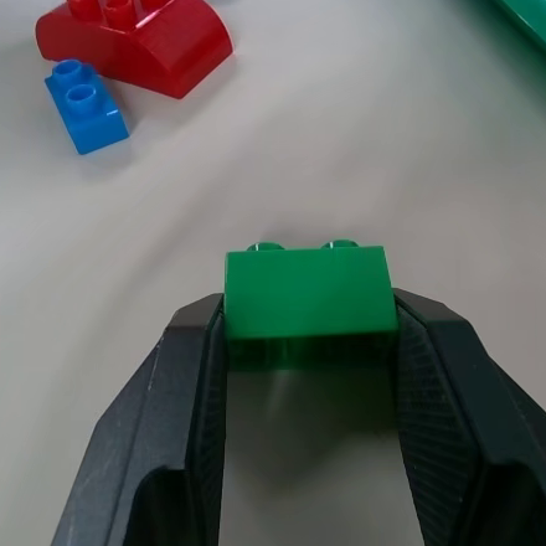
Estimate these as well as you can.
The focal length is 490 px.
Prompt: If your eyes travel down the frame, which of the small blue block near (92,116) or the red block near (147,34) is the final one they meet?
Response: the small blue block

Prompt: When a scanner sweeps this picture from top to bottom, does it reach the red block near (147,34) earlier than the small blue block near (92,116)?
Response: yes

